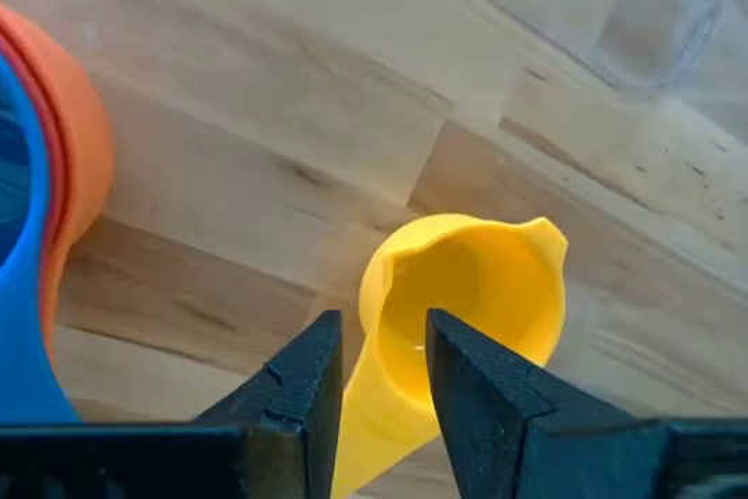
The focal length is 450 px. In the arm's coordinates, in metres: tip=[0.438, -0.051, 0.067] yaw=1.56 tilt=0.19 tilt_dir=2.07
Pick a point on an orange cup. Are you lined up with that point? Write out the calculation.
Orange cup: pixel (82, 153)
Where the gripper would land: (343, 249)
Gap right in the image ≈ -0.071 m
Gap up in the image ≈ 0.041 m
Image right, in the arm's axes = (cos(yaw), sin(yaw)) = (cos(1.56), sin(1.56)) = (0.011, 1.000)
Image up, in the arm's axes = (-sin(yaw), cos(yaw)) = (-1.000, 0.011)
Move = gap right · image right + gap up · image up = -0.071 · (0.011, 1.000) + 0.041 · (-1.000, 0.011) = (-0.042, -0.071) m
Target = tip + move = (0.438, -0.051) + (-0.042, -0.071) = (0.396, -0.122) m
Distance to move = √((-0.042)² + (-0.071)²) = 0.082 m
Lined up (within 0.02 m)? 0.082 ≥ 0.02, so no
